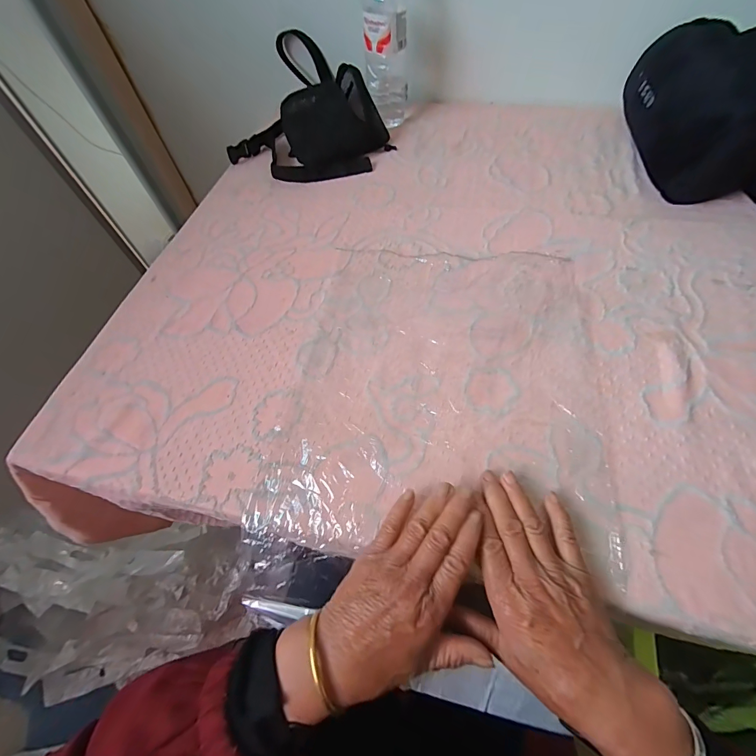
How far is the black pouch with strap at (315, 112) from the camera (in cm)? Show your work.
Edge pixels: (227, 153), (396, 149)
Physical size ≈ 29.6 cm
Size in pixels = sqrt((396 - 227)^2 + (153 - 149)^2) = 169 px
Focal length ≈ 360 px
Depth = focal length * physical size / size in pixels = 360 * 29.6 / 169 = 63.1 cm
